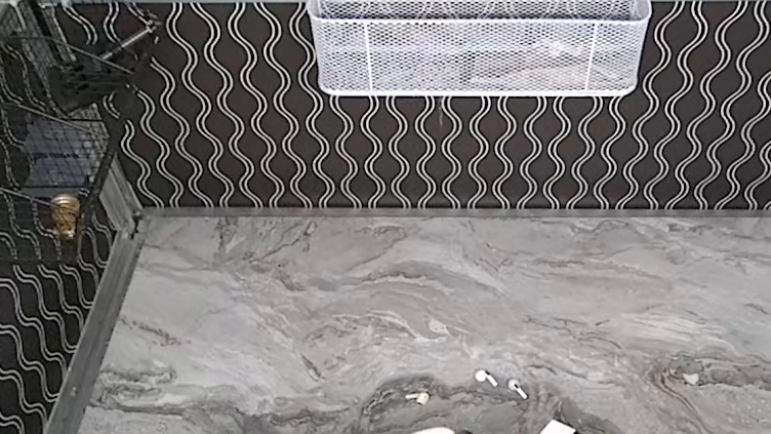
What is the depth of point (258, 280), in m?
1.145
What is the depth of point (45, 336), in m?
1.033
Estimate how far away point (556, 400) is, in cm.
101.8
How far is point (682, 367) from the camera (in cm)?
105.3
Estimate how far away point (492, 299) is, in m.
1.124
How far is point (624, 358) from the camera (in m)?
1.063
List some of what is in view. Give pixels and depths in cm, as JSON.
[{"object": "small brass object", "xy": [65, 204], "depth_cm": 83.6}, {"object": "black wire basket", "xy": [26, 136], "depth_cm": 92.7}]
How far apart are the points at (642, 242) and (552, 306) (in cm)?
19.5
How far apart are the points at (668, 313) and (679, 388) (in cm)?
12.7
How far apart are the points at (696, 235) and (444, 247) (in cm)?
40.0
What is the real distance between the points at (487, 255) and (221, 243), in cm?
41.4
